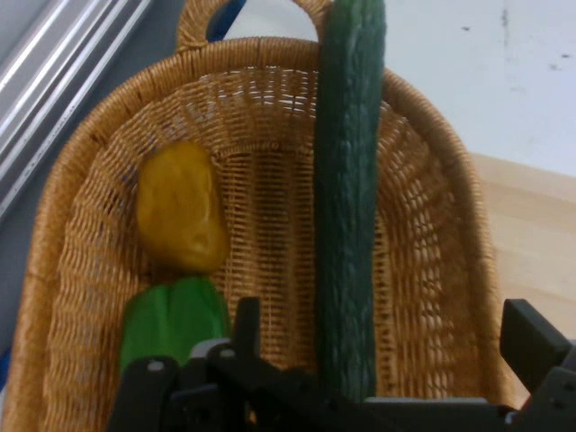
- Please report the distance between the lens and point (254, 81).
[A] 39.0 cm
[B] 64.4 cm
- A
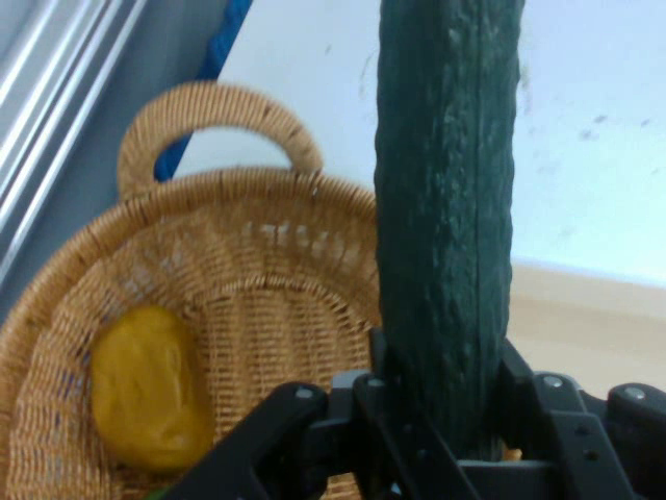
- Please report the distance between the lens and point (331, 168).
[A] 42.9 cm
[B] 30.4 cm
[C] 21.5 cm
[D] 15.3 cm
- A
